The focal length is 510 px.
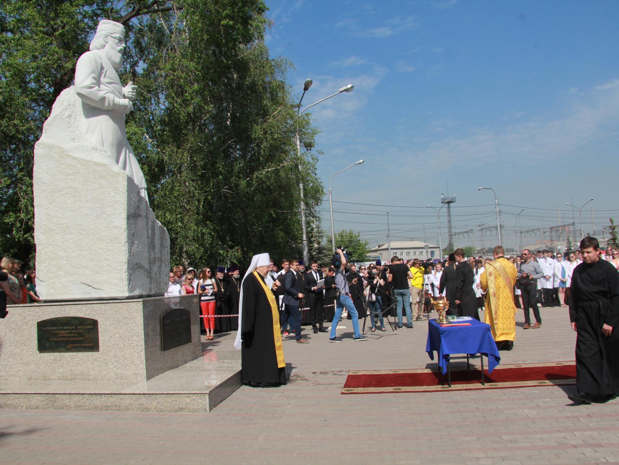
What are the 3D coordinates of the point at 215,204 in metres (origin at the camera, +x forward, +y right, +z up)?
(19.05, -3.55, 1.04)

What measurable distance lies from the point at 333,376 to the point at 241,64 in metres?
15.1

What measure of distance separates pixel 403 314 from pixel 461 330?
8.25 metres

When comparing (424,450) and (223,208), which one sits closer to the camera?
(424,450)

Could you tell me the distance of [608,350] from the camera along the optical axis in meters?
5.71

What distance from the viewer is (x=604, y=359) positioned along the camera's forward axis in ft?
18.3

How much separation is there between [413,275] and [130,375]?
11.9 meters

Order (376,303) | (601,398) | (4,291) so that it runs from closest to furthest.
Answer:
(601,398) < (4,291) < (376,303)

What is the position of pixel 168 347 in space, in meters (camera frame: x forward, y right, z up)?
(6.79, -1.89, -1.54)

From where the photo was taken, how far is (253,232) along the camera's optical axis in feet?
66.4

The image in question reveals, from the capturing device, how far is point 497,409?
18.0 ft

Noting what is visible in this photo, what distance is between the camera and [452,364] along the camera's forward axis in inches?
324

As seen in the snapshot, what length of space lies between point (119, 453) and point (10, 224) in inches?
613

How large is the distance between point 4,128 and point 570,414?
58.1 ft

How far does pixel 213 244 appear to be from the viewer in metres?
18.2

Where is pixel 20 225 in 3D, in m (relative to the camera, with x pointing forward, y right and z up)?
(16.60, -9.50, 0.22)

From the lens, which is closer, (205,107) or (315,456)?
(315,456)

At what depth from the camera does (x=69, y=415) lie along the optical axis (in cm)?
567

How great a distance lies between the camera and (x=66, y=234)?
6.49 metres

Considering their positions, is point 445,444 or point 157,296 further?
point 157,296

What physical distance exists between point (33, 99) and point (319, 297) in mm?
12073

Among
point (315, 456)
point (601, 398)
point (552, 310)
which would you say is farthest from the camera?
point (552, 310)

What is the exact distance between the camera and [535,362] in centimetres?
792
